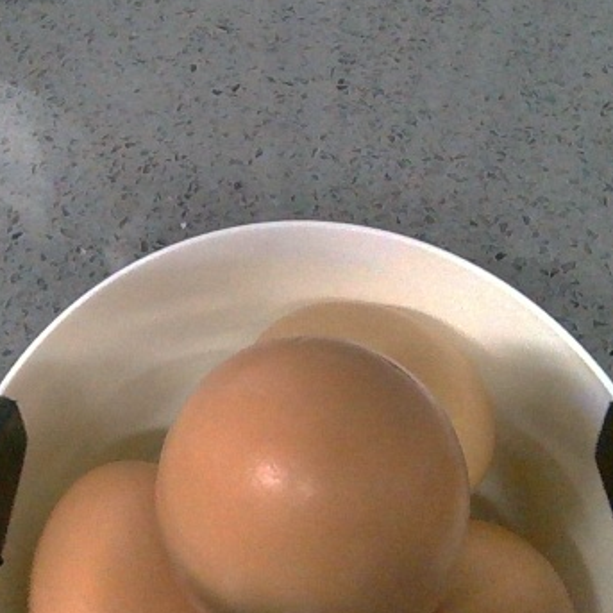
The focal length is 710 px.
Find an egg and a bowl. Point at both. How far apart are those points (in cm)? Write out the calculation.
Egg: at (313, 488), depth ~ 8.3 cm
Bowl: at (102, 381), depth ~ 14.4 cm
Difference across the image ~ 3.6 cm
Depth difference = 14.4 - 8.3 = 6.1 cm
Distance = sqrt(difference across the image**2 + depth difference**2) = sqrt(3.6**2 + 6.1**2) = 7.1 cm
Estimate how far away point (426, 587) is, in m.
0.09
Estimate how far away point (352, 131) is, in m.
0.22
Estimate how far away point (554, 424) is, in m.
0.13
